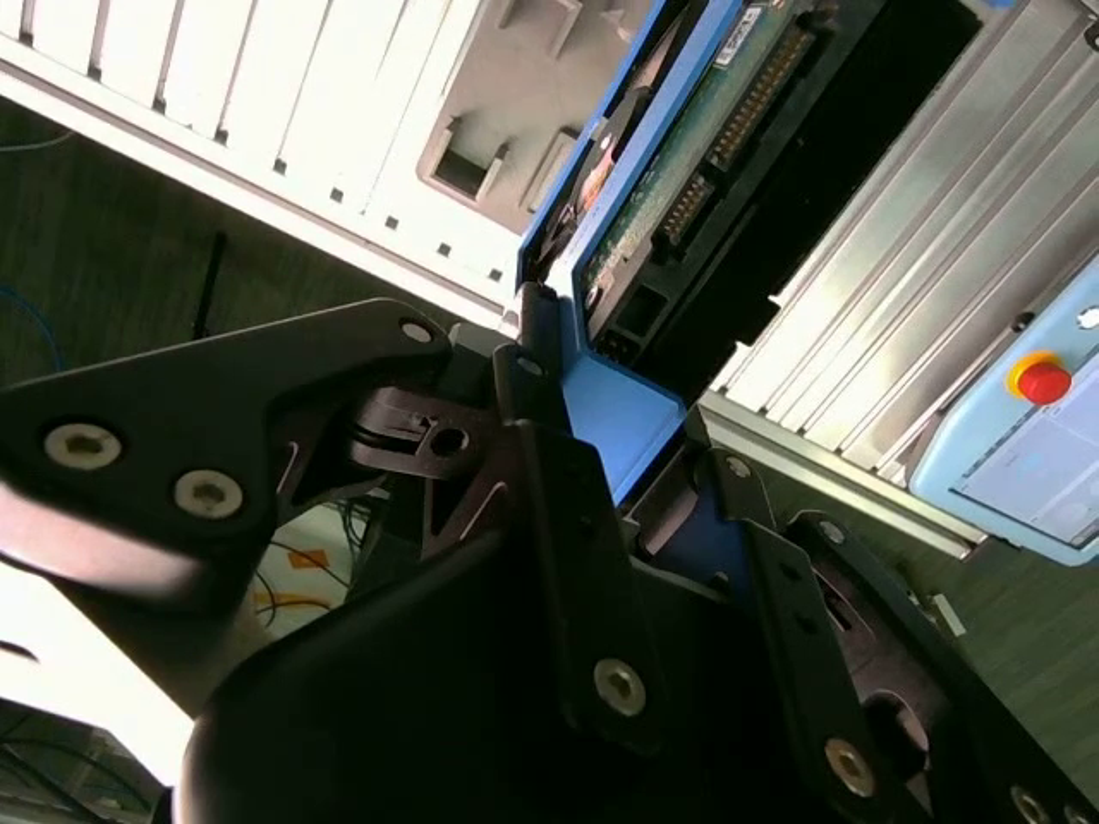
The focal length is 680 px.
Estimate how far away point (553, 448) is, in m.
0.095
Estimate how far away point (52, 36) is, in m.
0.410
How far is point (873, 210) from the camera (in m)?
0.460
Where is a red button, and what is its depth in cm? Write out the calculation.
Location: (1043, 381)
Opposite edges: (1029, 366), (1060, 398)
Size in the image = √((1060 - 1029)² + (398 - 366)²) = 45 px
Actual size ≈ 2.9 cm
Depth = focal length × actual size / size in the image = 680 × 2.9 / 45 = 43.8 cm
